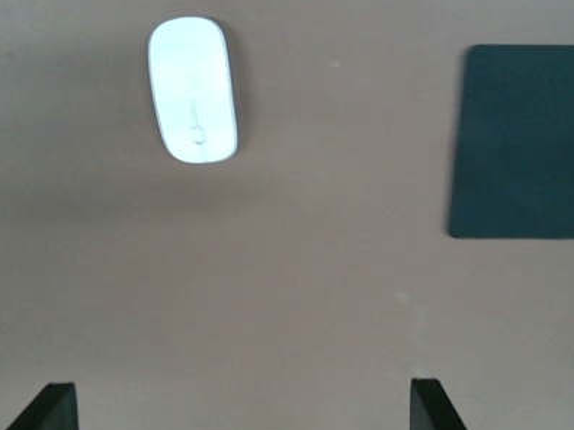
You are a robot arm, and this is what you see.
The image puts the point at (x=22, y=347) at a depth of 54 centimeters.
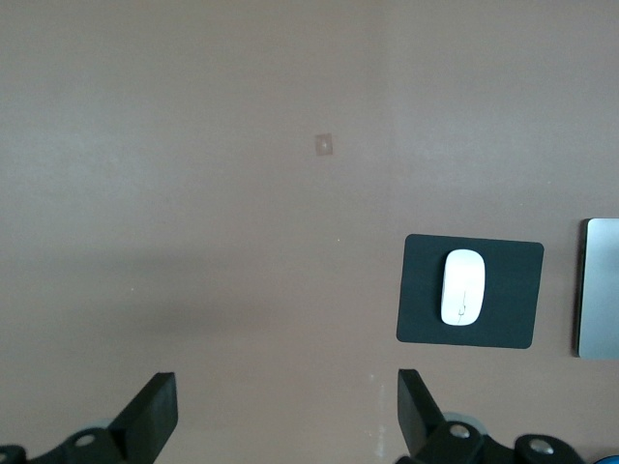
The image puts the point at (x=171, y=409) at a depth of 15 centimeters.
